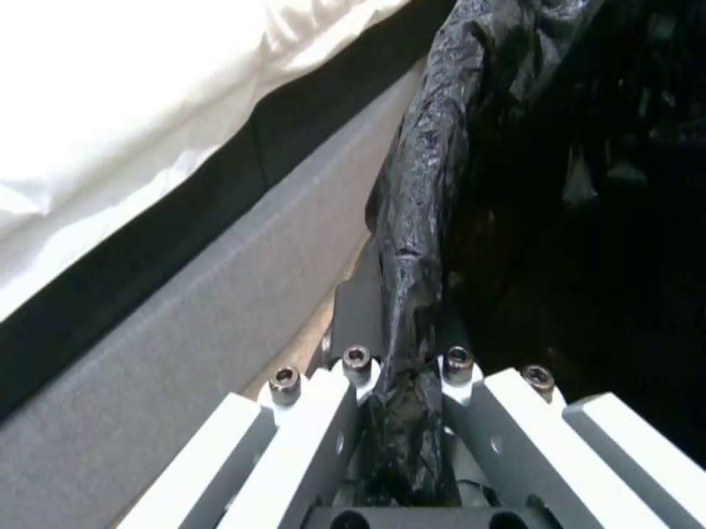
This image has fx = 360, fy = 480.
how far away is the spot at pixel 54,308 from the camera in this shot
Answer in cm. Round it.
Somewhere near 32 centimeters.
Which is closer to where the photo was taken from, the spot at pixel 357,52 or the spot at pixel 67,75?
It's the spot at pixel 67,75.
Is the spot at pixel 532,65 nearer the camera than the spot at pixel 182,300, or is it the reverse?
The spot at pixel 532,65 is closer to the camera.
